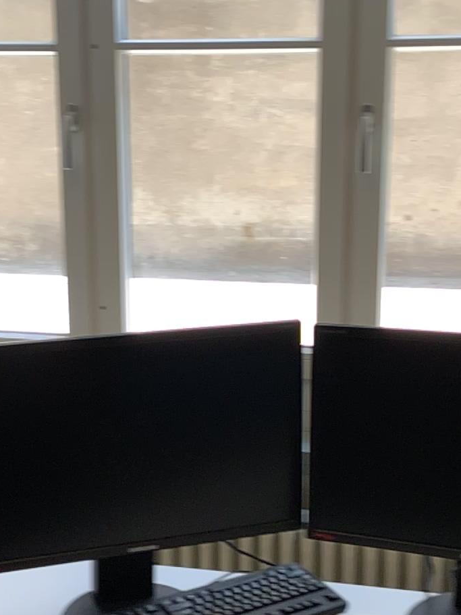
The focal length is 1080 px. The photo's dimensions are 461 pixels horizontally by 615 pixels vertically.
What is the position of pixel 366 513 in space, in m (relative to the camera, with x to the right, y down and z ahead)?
(0.22, 0.33, 1.74)

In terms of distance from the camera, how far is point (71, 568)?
6.79 ft

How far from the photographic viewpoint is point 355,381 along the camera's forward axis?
1719 millimetres

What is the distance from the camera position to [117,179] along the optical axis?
8.46 feet

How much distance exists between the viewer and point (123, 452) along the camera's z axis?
66.8 inches

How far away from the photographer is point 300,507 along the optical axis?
5.83 ft

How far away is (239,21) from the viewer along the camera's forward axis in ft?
14.1

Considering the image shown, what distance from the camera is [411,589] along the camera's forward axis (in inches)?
89.5

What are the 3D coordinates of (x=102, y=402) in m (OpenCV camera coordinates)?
(-0.20, 0.15, 1.67)

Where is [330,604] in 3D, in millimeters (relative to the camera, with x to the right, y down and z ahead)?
(173, 513, 1848)

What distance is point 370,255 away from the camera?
2.53 m

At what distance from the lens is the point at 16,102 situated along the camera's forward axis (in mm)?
4891
